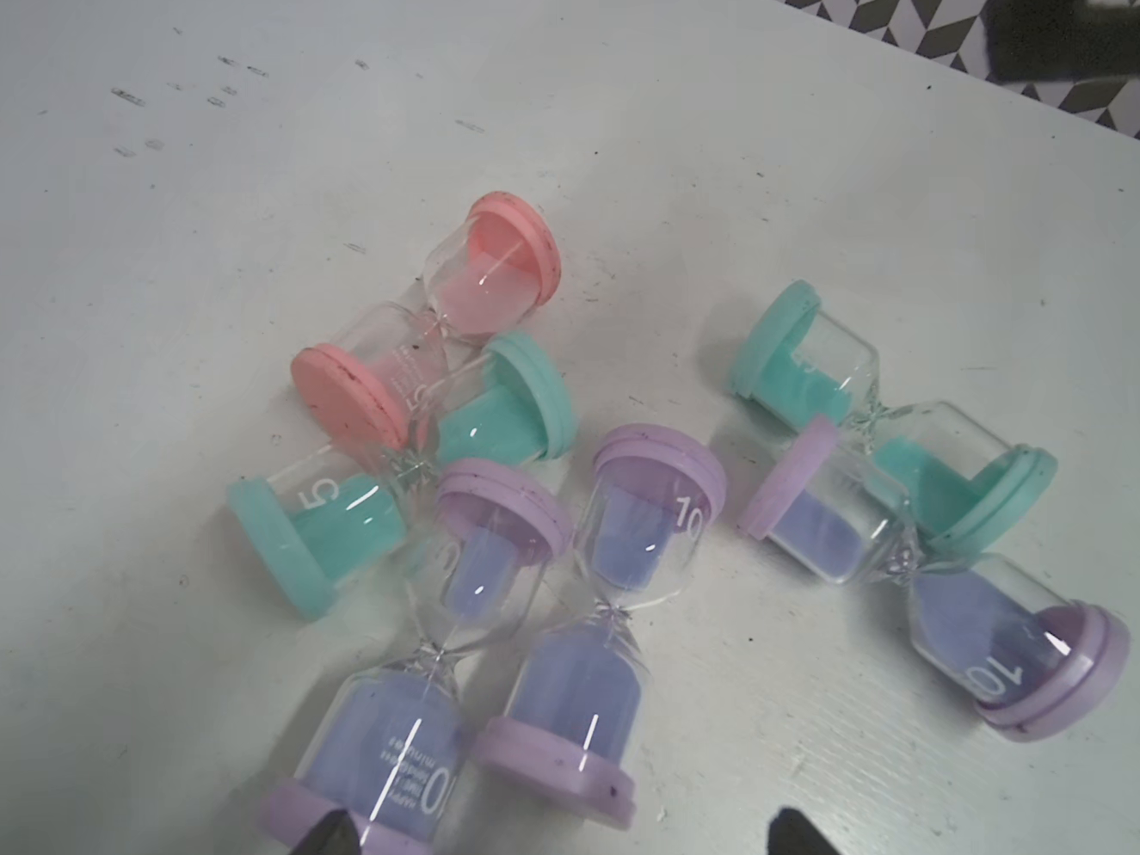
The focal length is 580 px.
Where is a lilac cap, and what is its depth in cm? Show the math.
Position in the image: (526, 753)
Opposite edges: (483, 731), (634, 809)
Size in the image = √((634 - 483)² + (809 - 731)²) = 170 px
Actual size ≈ 3.9 cm
Depth = focal length × actual size / size in the image = 580 × 3.9 / 170 = 13.3 cm
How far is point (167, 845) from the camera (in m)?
0.153
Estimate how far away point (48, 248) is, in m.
0.244
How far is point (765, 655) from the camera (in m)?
0.186
